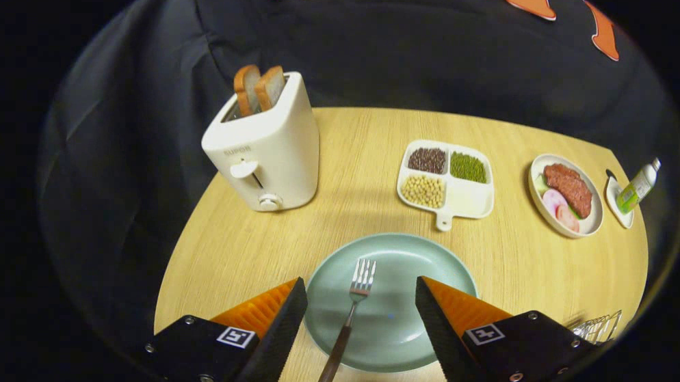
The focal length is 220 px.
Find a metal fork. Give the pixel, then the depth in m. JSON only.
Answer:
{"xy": [347, 318], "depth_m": 0.221}

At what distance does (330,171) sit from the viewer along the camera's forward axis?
409 mm

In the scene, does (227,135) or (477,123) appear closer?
(227,135)

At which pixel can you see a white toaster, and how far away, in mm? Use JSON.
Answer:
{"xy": [266, 151], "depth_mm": 245}

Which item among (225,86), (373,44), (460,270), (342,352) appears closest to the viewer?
(342,352)

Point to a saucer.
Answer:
[611,195]

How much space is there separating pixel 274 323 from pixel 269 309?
0.01 metres

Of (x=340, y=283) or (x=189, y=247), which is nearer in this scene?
(x=340, y=283)

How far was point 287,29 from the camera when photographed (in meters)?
0.47

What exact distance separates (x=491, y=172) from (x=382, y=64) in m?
0.43

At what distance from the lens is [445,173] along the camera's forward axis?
1.129ft

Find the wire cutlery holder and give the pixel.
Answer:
(598,328)

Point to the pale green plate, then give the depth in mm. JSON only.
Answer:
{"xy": [427, 268], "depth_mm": 250}

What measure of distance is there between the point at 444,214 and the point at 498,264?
0.12 meters

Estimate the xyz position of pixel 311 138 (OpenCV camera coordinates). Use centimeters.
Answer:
(-5.0, -10.3, 37.1)

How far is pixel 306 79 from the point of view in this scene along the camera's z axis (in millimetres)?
637

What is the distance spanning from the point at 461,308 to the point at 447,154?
1.154ft

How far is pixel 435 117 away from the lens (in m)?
0.49

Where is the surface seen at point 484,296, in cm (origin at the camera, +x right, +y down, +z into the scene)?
(18.2, 15.8, 21.3)

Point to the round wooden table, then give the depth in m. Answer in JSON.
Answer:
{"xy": [239, 244], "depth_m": 0.325}

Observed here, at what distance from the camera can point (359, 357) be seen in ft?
0.61

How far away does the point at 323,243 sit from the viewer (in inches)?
12.18

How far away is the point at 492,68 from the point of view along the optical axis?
0.38 m
